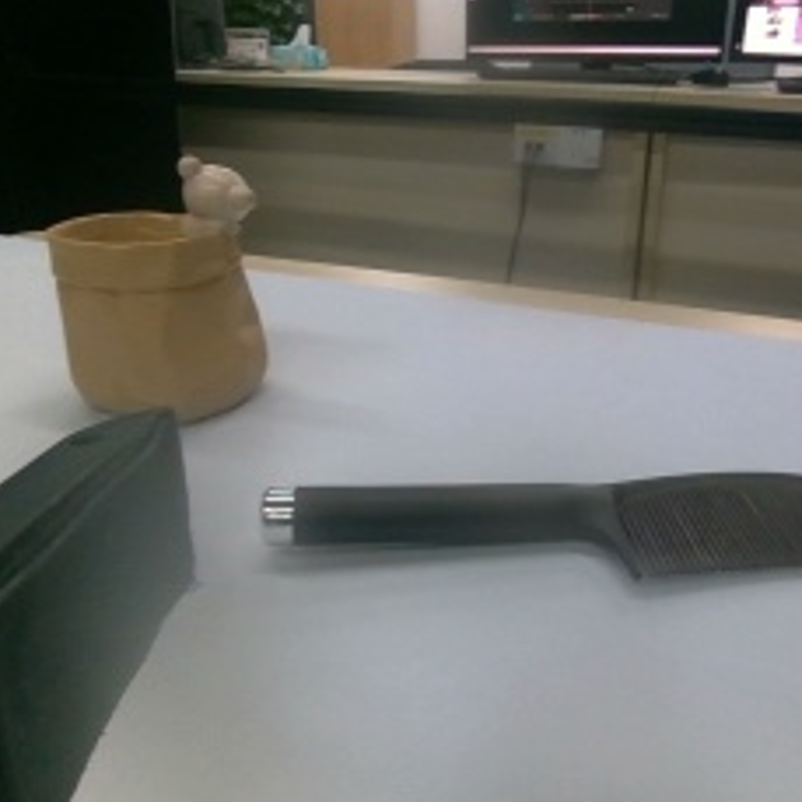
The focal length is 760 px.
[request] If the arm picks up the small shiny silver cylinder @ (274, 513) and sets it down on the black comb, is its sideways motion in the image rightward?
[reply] yes
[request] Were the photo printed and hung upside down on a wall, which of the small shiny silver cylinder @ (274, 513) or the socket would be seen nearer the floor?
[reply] the socket
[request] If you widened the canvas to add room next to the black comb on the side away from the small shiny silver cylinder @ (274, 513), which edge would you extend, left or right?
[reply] right
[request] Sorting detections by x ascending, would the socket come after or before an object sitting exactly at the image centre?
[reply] after
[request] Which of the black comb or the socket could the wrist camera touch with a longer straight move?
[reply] the socket
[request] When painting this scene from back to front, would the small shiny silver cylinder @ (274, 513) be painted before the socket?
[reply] no
